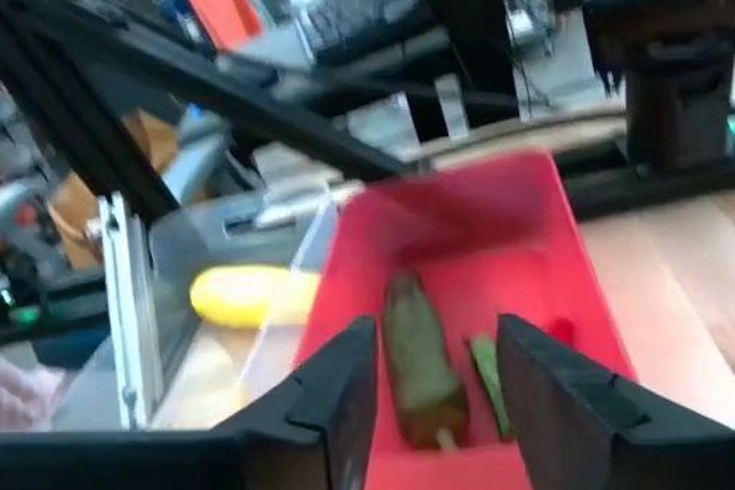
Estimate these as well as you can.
Vertical TCP aim correction toward the green cucumber (wrist cam) = down
